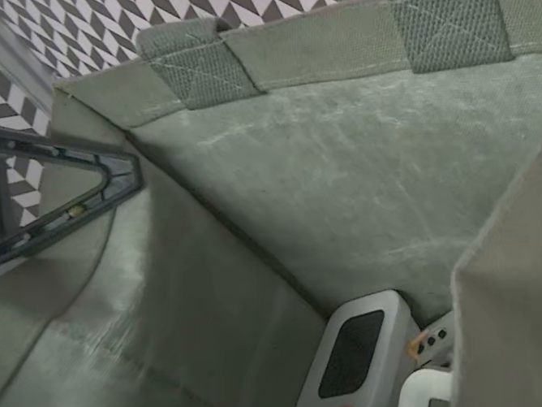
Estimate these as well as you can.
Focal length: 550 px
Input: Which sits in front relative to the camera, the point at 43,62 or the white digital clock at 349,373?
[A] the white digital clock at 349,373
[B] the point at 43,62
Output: [A]
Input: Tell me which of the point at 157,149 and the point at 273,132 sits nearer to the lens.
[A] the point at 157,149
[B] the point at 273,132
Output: [B]
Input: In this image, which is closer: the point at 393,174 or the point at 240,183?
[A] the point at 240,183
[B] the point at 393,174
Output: [B]
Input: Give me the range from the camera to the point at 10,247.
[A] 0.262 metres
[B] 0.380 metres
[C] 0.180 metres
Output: [A]
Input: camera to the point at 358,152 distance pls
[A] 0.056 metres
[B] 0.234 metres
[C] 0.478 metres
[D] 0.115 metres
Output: [B]
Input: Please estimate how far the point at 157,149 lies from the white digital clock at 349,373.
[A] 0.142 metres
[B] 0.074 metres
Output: [A]
